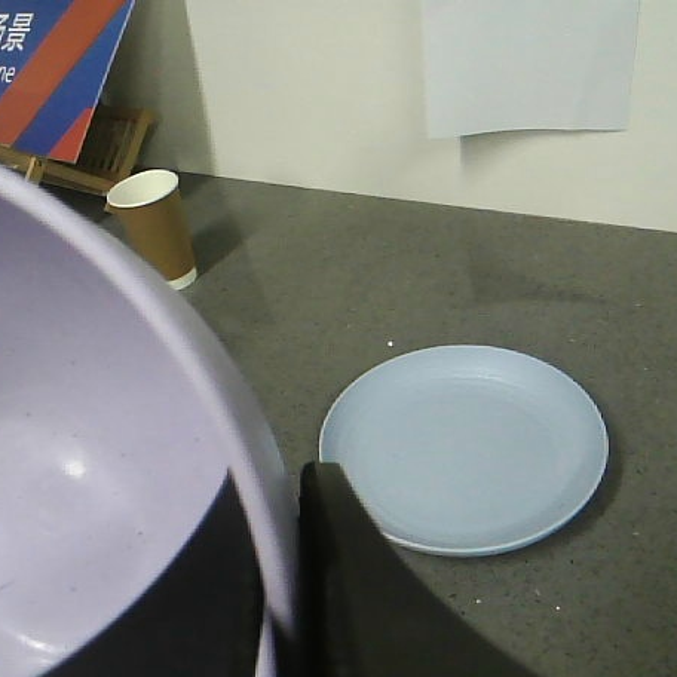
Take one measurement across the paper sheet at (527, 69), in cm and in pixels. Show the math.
Physical size ≈ 20.6 cm
Edges: (423, 69), (633, 69)
Size in pixels = 633 - 423 = 210 px
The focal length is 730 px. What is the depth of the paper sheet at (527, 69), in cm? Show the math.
Distance = focal length × physical size / size in pixels = 730 × 20.6 / 210 = 71.6 cm
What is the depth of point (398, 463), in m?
0.606
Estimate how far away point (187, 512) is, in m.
0.148
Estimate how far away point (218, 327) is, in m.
0.835
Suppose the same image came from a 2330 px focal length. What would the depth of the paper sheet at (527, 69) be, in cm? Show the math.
Distance = focal length × physical size / size in pixels = 2330 × 20.6 / 210 = 228.6 cm
